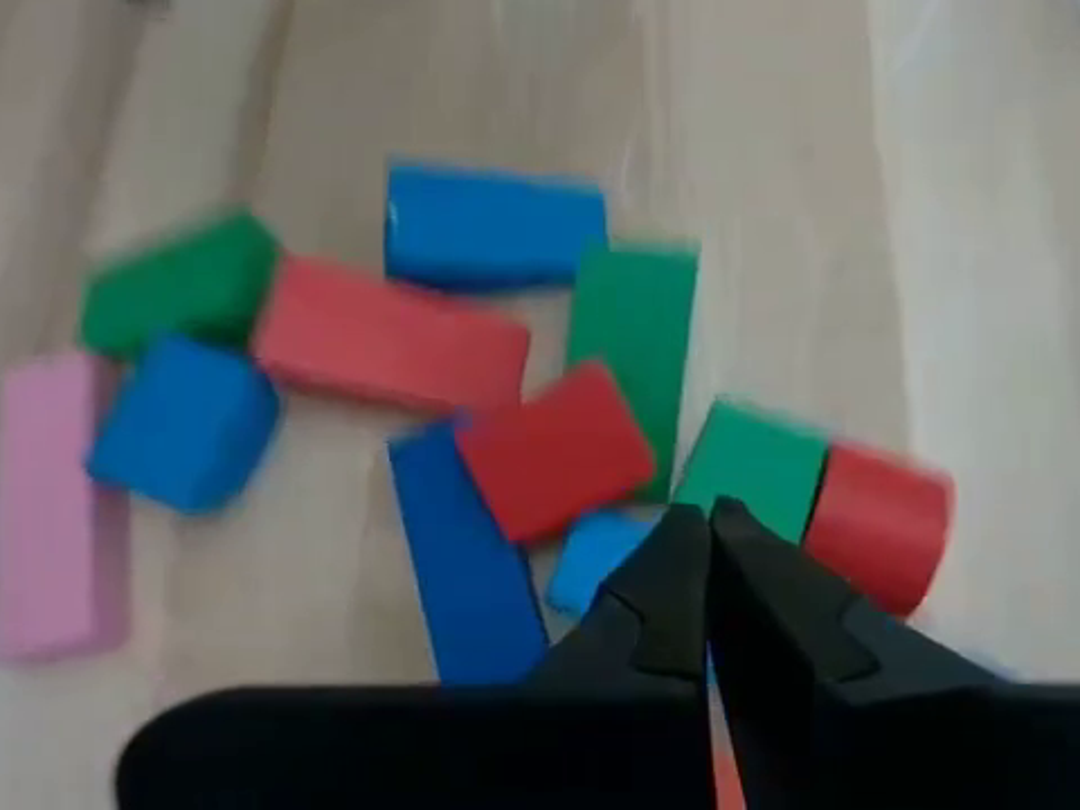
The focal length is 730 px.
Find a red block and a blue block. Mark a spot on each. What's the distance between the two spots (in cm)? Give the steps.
Red block: pixel (556, 453), depth ≈ 16.7 cm
Blue block: pixel (187, 430), depth ≈ 17.5 cm
Offset across the image ≈ 9.0 cm
Depth offset = 17.5 - 16.7 = 0.8 cm
Distance = √(offset across the image² + depth offset²) = √(9.0² + 0.8²) = 9.0 cm
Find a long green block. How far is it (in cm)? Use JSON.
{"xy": [631, 307], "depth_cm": 18.4}
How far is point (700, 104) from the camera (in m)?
0.225
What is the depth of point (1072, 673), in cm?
17.4
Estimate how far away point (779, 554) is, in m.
0.087
